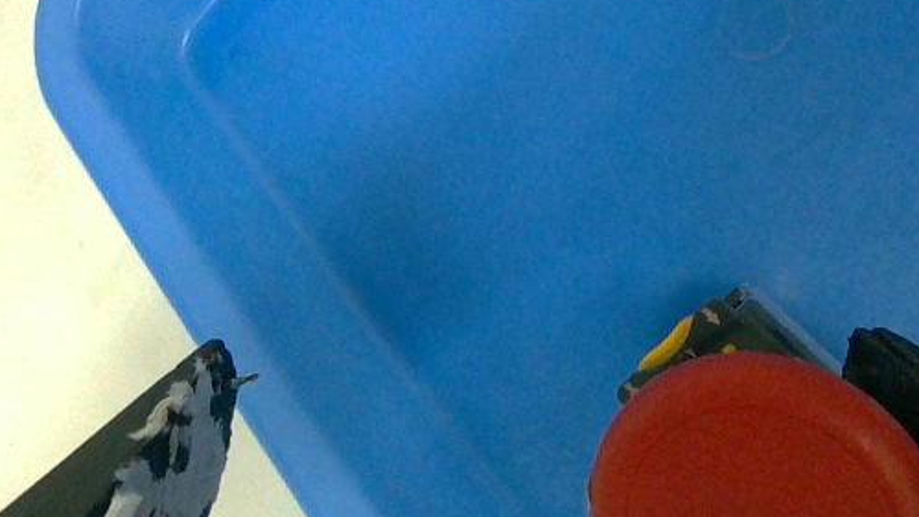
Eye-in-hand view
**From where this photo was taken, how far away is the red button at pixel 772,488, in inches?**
3.0

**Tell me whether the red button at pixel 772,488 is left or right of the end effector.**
right

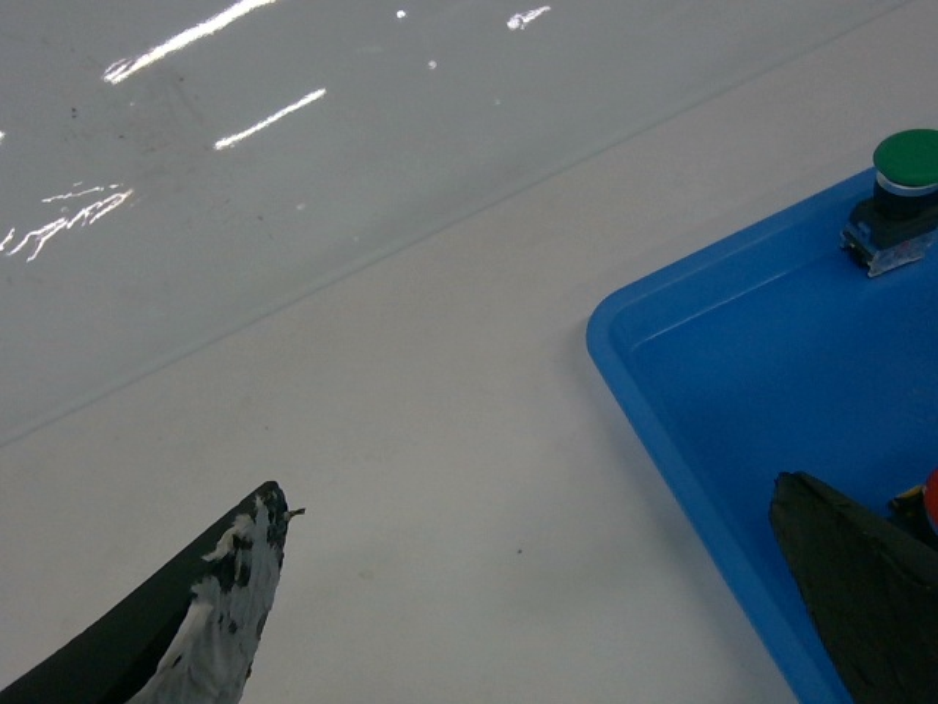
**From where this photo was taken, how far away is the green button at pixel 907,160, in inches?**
11.3

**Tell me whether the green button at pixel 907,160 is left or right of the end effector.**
right

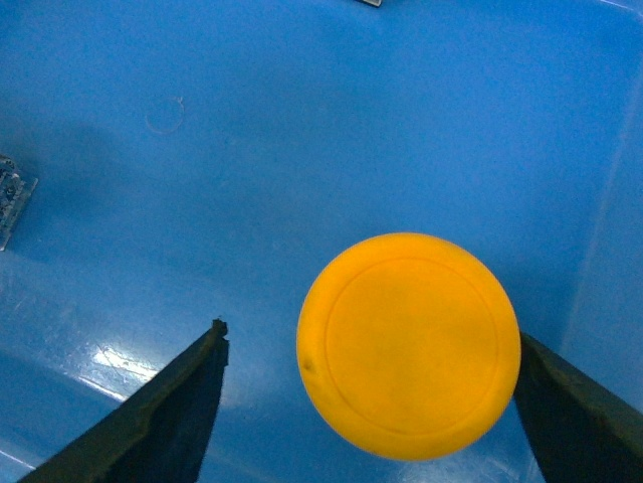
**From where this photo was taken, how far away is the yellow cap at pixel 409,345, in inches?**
2.7

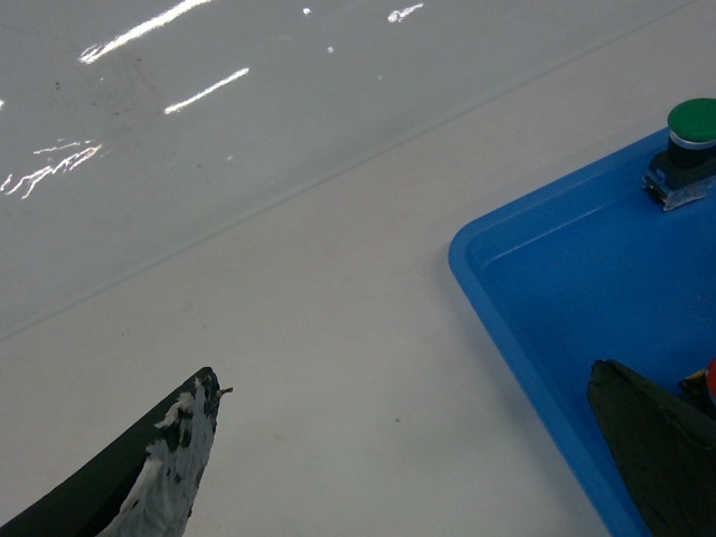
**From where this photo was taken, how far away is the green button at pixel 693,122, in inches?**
11.3

